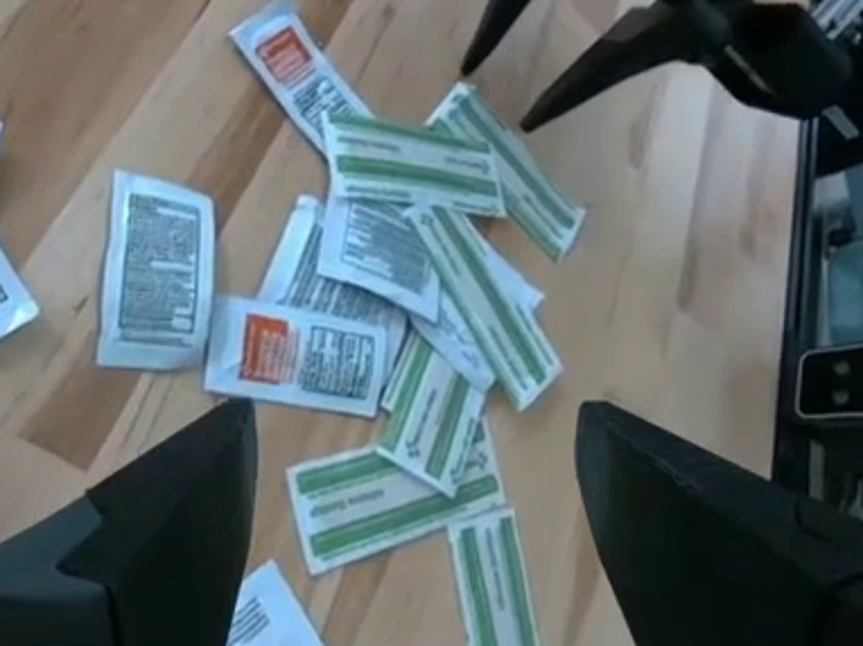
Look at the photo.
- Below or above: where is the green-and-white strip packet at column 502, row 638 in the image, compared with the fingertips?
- below
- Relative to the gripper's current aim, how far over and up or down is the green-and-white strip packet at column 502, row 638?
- right: 1.6 in, then down: 5.7 in
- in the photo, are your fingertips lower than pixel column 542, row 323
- yes
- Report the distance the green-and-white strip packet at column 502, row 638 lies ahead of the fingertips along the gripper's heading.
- 4.4 in
